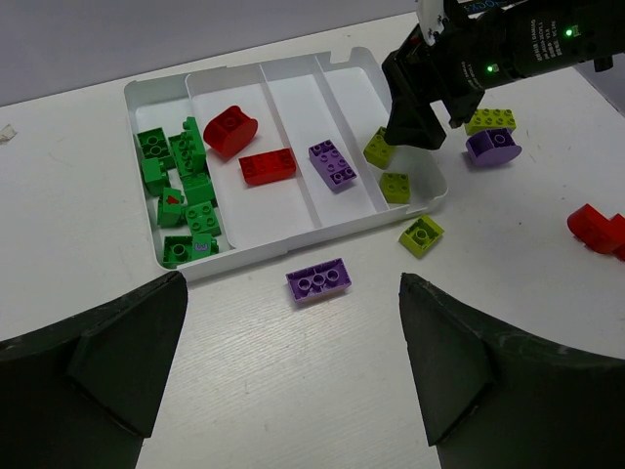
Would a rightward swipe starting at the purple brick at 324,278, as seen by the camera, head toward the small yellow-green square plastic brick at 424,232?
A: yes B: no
A
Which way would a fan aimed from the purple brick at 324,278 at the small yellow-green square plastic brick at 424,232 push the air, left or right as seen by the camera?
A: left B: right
B
